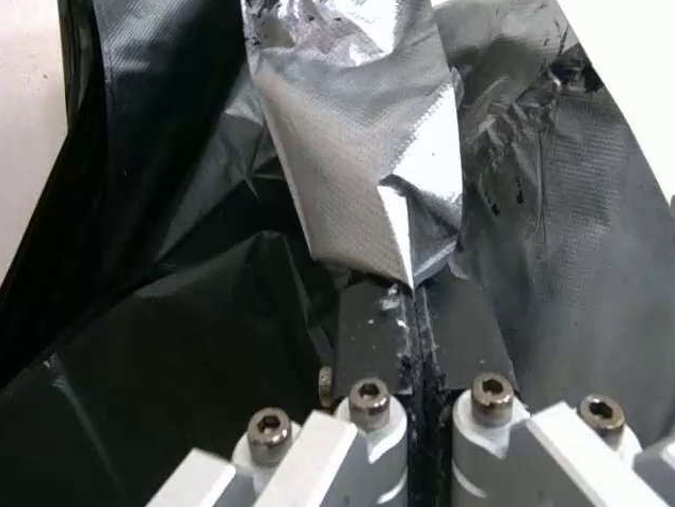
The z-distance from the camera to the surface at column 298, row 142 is 15 cm.
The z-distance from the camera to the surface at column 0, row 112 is 28 cm.
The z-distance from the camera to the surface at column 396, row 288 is 14 cm.
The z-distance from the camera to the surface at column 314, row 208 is 15 cm.
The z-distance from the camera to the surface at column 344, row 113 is 14 cm.
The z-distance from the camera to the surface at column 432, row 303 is 13 cm.
